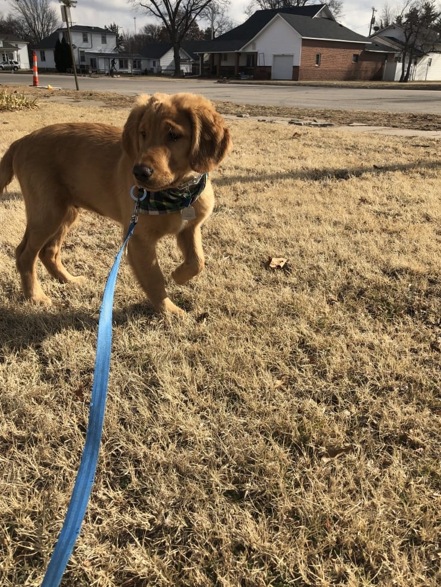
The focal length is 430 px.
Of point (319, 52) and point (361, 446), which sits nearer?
point (361, 446)

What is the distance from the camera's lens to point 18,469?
73.9 inches

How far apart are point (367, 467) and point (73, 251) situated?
10.9 feet

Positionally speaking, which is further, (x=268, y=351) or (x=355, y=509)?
(x=268, y=351)

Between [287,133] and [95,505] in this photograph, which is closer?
[95,505]

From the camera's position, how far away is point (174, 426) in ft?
6.92

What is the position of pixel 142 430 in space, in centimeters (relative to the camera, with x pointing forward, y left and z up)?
(210, 38, -67)

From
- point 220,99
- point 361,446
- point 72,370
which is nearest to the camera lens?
point 361,446

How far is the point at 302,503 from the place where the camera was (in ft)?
5.63

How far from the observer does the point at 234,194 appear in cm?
569

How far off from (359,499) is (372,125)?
11548mm

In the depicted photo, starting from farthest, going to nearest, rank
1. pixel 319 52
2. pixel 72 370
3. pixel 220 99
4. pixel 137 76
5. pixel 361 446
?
pixel 137 76 > pixel 319 52 > pixel 220 99 > pixel 72 370 > pixel 361 446

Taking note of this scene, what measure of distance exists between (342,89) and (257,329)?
1186 inches

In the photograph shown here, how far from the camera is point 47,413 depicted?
2.16 m

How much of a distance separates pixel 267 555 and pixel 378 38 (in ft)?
225

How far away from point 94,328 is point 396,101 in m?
19.7

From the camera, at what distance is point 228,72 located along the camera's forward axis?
53867 millimetres

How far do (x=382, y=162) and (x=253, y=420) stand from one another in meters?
6.16

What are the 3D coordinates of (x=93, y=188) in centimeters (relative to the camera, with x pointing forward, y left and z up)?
(304, 90, 74)

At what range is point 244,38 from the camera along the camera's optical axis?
5144 cm

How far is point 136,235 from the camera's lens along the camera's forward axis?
2.76 metres

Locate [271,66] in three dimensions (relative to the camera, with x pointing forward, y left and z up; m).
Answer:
(48.07, -5.69, 25.40)

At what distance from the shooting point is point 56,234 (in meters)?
3.36
